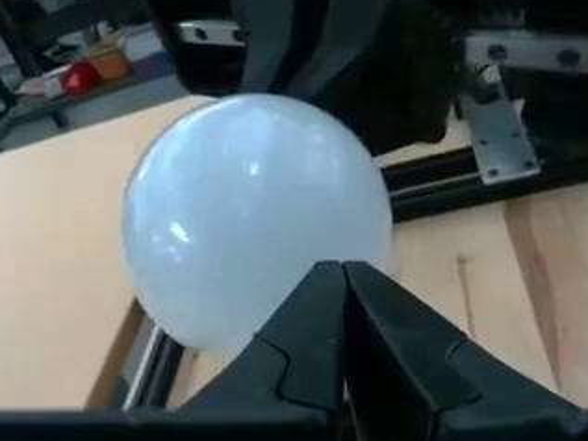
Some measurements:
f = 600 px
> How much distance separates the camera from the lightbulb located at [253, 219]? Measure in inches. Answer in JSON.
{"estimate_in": 5.0}
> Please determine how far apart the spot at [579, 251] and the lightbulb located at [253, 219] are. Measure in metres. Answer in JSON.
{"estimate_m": 0.407}
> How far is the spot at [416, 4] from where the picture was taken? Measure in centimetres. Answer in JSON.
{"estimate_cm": 17.0}
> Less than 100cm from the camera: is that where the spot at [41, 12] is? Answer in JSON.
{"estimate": false}
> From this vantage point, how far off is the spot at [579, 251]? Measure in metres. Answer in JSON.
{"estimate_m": 0.464}
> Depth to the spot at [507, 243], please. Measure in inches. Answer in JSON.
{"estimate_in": 19.6}
